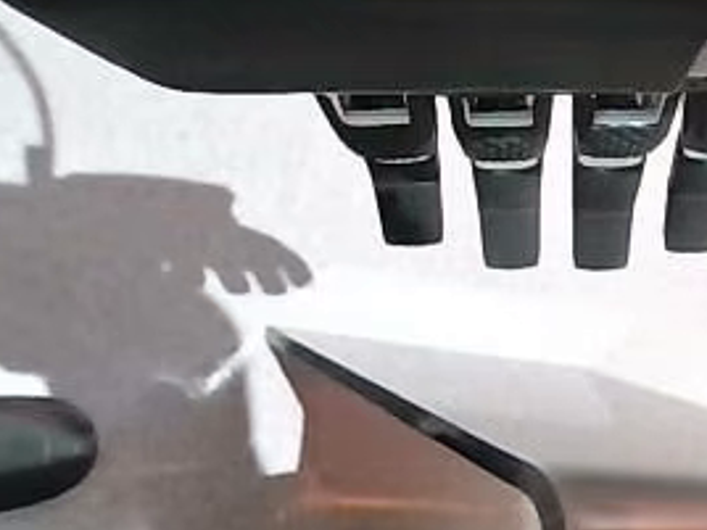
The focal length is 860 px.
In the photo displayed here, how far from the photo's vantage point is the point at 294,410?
62.5cm

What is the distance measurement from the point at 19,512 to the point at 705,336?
1.856 feet

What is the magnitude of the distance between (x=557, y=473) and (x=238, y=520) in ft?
1.153

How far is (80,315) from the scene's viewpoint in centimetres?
59.5

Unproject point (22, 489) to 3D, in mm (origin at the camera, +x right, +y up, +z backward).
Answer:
(-187, -133, -555)

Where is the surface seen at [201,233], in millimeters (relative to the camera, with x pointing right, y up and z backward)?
(-98, 20, -623)

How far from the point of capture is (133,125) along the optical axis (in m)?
0.617

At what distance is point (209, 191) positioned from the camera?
628 mm

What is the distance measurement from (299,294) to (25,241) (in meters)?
0.168

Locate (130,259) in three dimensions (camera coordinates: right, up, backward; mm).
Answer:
(-138, 1, -608)

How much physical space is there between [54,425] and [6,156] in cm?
16.7

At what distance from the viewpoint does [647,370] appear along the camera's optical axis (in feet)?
2.415

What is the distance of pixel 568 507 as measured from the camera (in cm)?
28.5

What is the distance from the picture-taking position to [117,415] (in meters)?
0.593

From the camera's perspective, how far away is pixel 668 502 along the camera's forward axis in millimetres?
306

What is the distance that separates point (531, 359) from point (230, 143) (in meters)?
0.282

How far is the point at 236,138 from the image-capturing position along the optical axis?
637mm

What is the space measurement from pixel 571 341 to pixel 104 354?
356 mm
